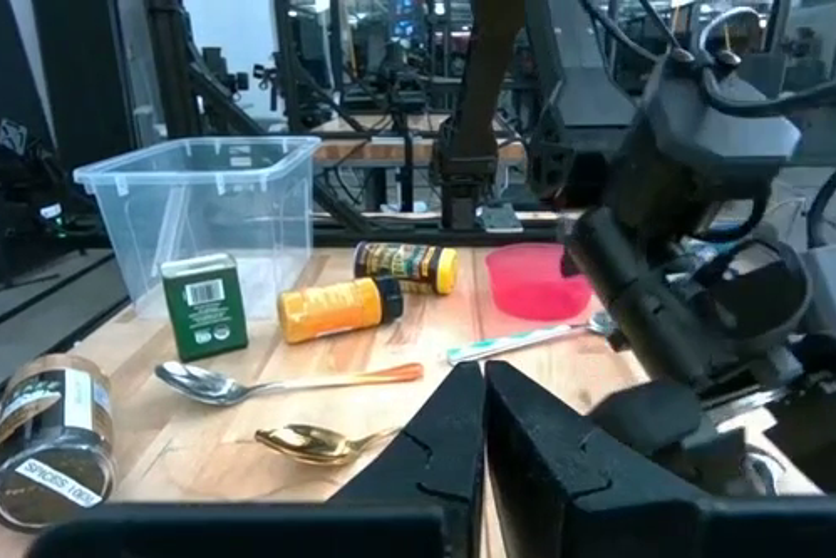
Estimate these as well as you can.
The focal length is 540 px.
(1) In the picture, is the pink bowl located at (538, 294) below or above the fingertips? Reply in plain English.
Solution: The pink bowl located at (538, 294) appears above the fingertips in the picture.
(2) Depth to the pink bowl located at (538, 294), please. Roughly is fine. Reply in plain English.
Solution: Close to 0.53 meters.
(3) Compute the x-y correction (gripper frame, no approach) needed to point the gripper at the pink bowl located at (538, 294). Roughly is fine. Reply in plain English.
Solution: You'd move 0.08 meters to the right and 0.13 meters down.
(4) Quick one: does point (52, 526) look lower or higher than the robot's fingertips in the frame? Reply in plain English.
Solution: Point (52, 526) is lower in the frame.
